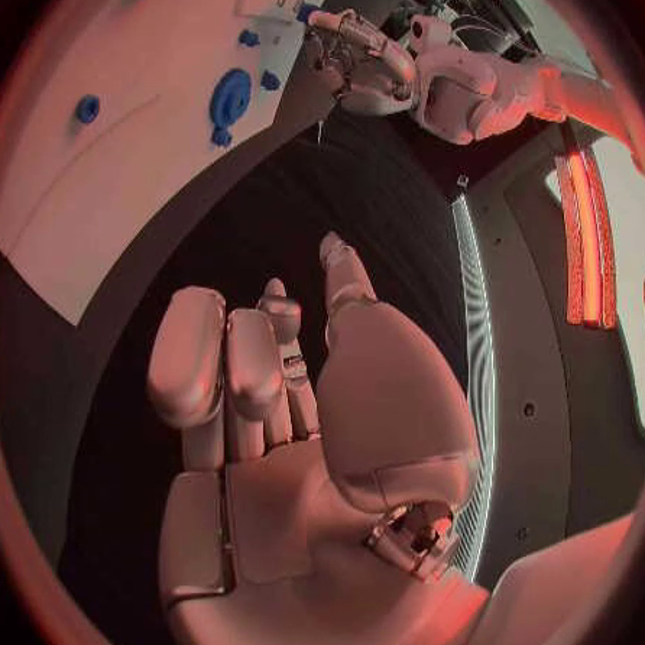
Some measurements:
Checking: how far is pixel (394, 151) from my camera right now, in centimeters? 156.6 cm
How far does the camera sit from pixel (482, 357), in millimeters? 1233 mm
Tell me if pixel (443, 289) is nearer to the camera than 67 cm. No
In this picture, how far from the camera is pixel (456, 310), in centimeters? 137.1 cm
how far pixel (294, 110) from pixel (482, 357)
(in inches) 67.9 in
